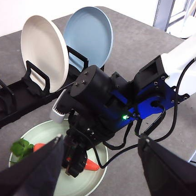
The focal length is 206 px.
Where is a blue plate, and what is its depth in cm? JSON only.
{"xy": [91, 33], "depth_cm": 65.5}
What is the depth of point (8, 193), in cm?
6.8
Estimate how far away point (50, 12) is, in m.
0.93
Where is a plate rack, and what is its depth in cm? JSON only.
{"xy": [3, 101], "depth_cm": 53.6}
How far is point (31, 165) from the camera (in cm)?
9.1
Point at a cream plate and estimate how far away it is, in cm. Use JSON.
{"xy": [41, 51], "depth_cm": 58.2}
